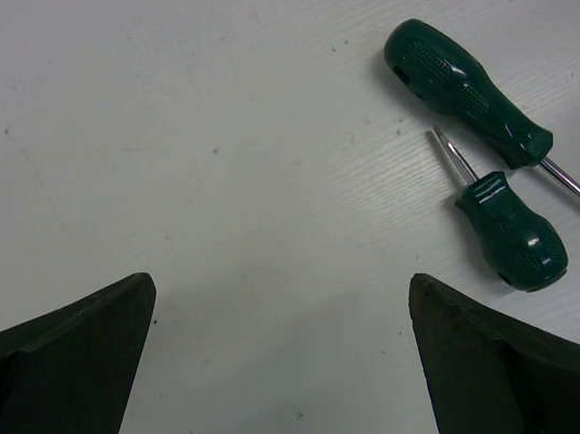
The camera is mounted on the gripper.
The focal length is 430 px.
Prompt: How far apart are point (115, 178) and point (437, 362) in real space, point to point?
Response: 19.6 centimeters

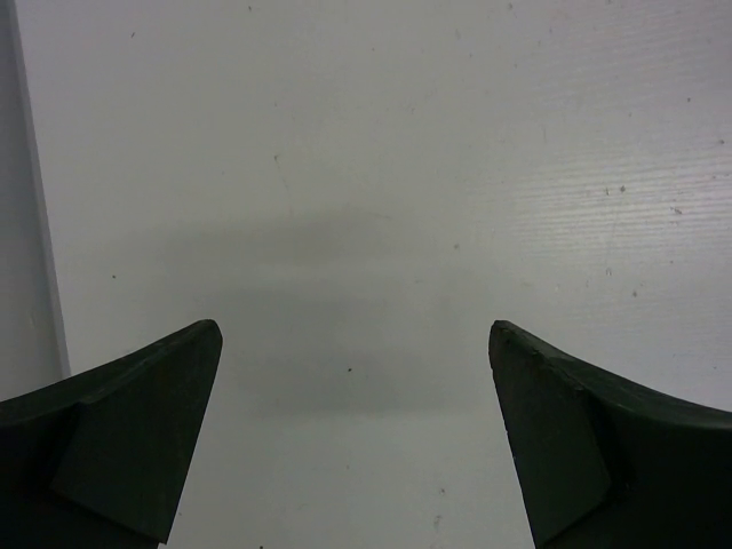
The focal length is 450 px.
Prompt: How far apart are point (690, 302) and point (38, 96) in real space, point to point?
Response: 43.8 centimeters

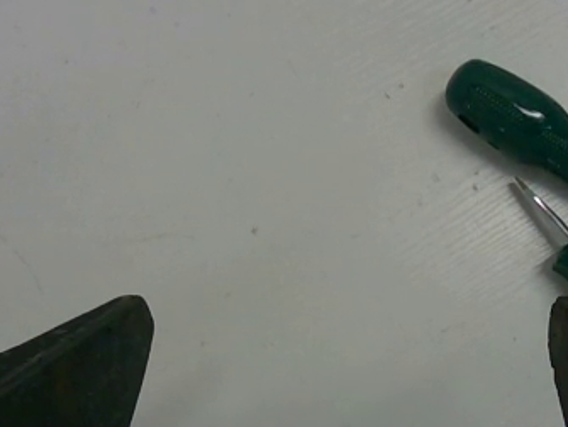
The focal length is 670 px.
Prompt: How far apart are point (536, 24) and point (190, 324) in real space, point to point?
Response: 20.7 centimeters

